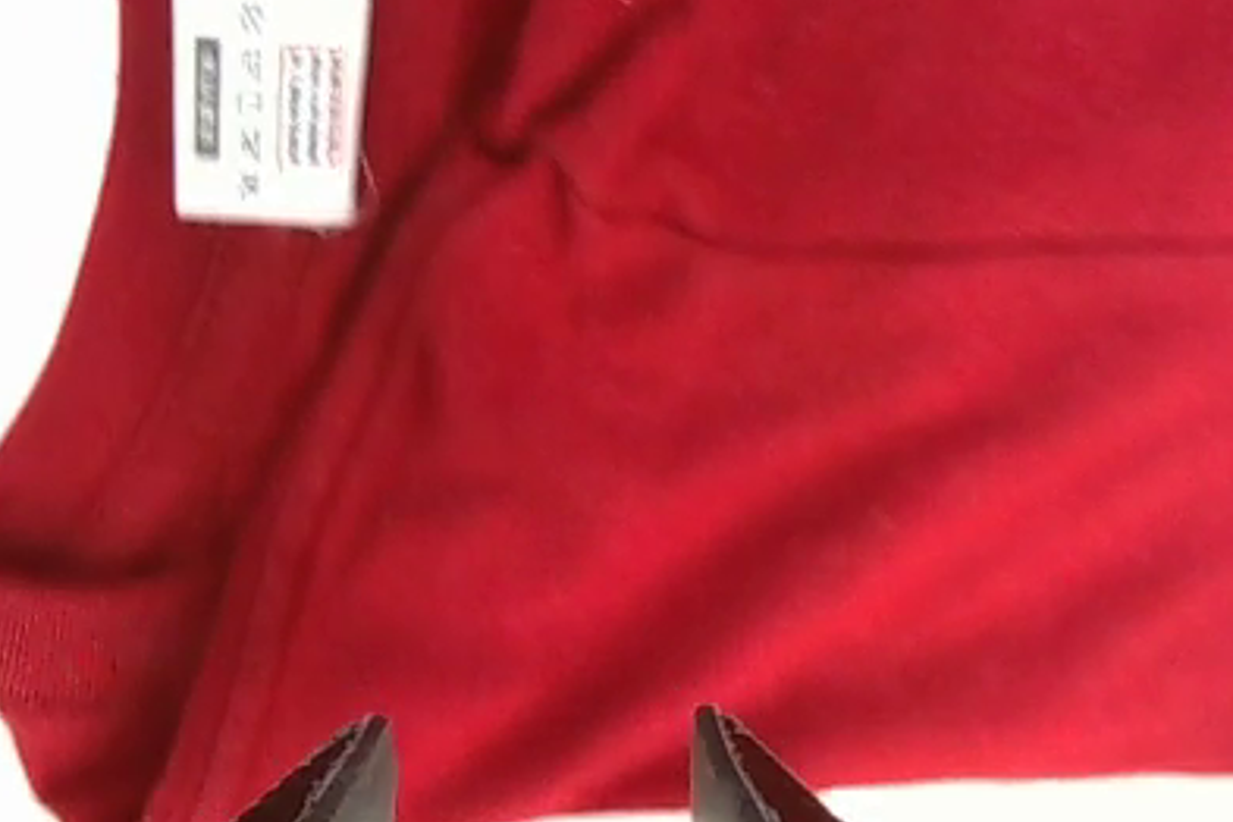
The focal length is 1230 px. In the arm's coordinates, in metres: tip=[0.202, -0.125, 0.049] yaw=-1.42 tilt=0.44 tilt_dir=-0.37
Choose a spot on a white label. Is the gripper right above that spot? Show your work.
White label: at (268, 42)
Going straight down, the gripper lands at: (481, 610)
Offset right in the picture ≈ -0.023 m
Offset up in the picture ≈ 0.076 m
Picture right, in the arm's axes = (cos(yaw), sin(yaw)) = (cos(-1.42), sin(-1.42)) = (0.150, -0.989)
Picture up, in the arm's axes = (-sin(yaw), cos(yaw)) = (0.989, 0.150)
Move = offset right × picture right + offset up × picture up = -0.023 × (0.150, -0.989) + 0.076 × (0.989, 0.150) = (0.072, 0.034) m
Goal = tip + move = (0.202, -0.125) + (0.072, 0.034) = (0.274, -0.091) m
Distance to move = √(0.072² + 0.034²) = 0.080 m
Lined up (within 0.02 m)? 0.080 ≥ 0.02, so no
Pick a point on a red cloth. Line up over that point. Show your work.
Red cloth: at (923, 309)
Going straight down, the gripper lands at: (481, 610)
Offset right in the picture ≈ 0.064 m
Offset up in the picture ≈ 0.041 m
Picture right, in the arm's axes = (cos(yaw), sin(yaw)) = (cos(-1.42), sin(-1.42)) = (0.150, -0.989)
Picture up, in the arm's axes = (-sin(yaw), cos(yaw)) = (0.989, 0.150)
Move = offset right × picture right + offset up × picture up = 0.064 × (0.150, -0.989) + 0.041 × (0.989, 0.150) = (0.050, -0.057) m
Goal = tip + move = (0.202, -0.125) + (0.050, -0.057) = (0.252, -0.182) m
Distance to move = √(0.050² + (-0.057)²) = 0.076 m
Already lined up (within 0.02 m)? 0.076 ≥ 0.02, so no
